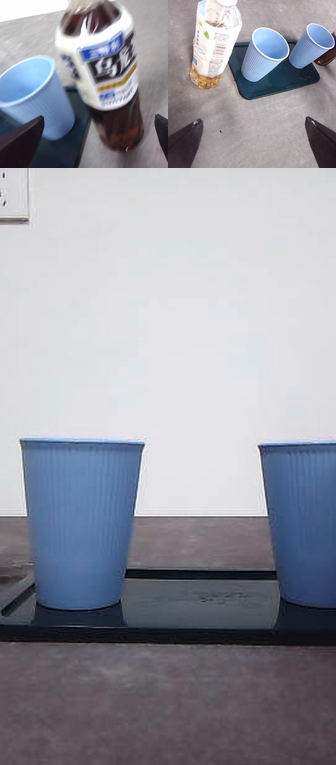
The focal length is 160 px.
which direction should the robot hand go, and how much, to face the tea bottle seen at (102, 67) straight on 1 mm to the right and 38 mm up
Give the along-axis distance from the fingertip plane to the tea bottle seen at (102, 67). 13 mm
